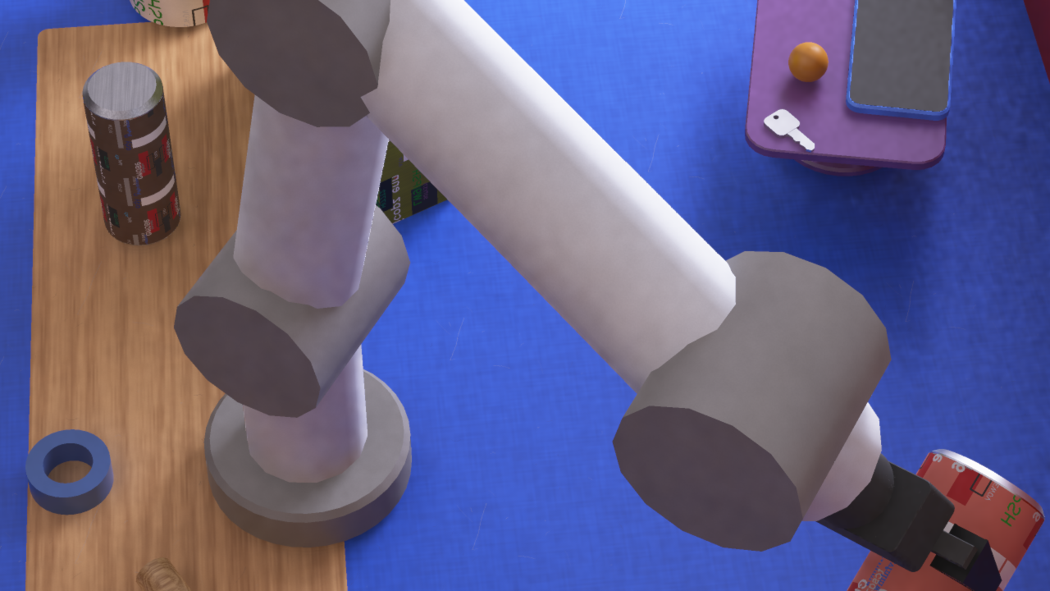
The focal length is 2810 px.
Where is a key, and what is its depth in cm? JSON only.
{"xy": [787, 129], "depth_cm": 188.9}
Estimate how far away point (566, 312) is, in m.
1.39
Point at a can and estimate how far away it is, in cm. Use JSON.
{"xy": [132, 153], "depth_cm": 186.4}
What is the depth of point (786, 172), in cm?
198.5
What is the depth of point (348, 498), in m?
1.76
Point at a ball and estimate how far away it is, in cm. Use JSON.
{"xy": [808, 61], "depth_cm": 190.1}
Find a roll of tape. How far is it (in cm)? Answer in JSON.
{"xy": [62, 452], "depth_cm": 181.4}
